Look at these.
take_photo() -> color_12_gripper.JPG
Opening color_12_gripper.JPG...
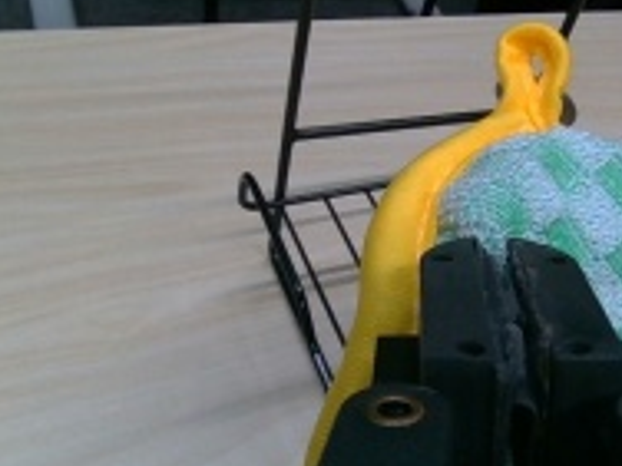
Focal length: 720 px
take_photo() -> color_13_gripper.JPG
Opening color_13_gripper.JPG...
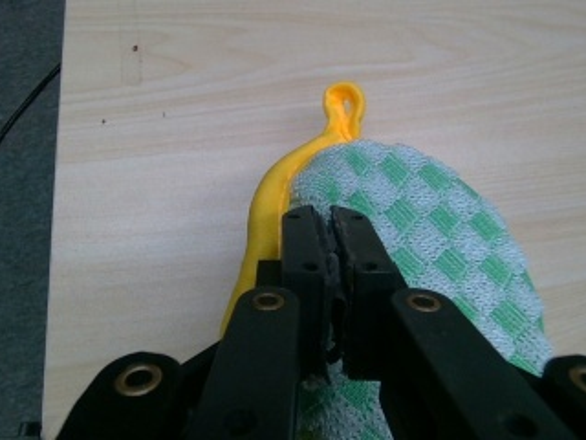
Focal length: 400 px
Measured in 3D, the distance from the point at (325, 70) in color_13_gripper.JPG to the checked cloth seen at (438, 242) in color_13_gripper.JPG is 11.3 centimeters.
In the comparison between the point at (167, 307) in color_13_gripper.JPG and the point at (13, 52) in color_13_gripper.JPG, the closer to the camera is the point at (167, 307) in color_13_gripper.JPG.
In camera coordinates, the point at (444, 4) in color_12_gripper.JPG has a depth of 164.3 centimeters.
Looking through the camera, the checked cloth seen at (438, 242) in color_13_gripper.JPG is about 12.9 centimeters away.
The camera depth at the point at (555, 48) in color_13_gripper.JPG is 22.4 centimeters.
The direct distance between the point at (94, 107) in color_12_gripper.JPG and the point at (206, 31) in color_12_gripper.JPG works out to 8.6 centimeters.
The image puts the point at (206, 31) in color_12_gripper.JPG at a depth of 40.5 centimeters.
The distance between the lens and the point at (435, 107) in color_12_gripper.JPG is 39.0 centimeters.
